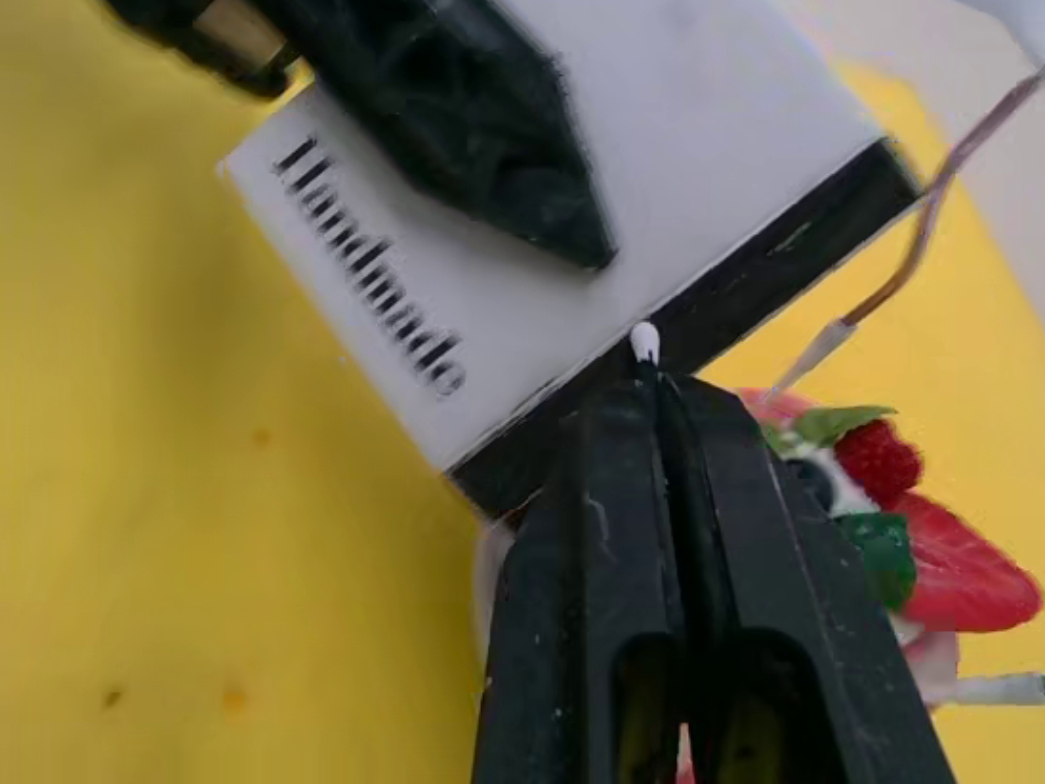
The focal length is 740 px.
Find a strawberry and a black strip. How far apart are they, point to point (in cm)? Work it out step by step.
Strawberry: pixel (883, 464), depth ≈ 15.9 cm
Black strip: pixel (811, 239), depth ≈ 10.6 cm
Difference across the image ≈ 5.3 cm
Depth difference = 15.9 − 10.6 = 5.3 cm
Total distance = √(difference across the image² + depth difference²) = √(5.3² + 5.3²) = 7.5 cm
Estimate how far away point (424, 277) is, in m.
0.115
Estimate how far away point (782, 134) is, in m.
0.105
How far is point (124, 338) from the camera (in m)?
0.188
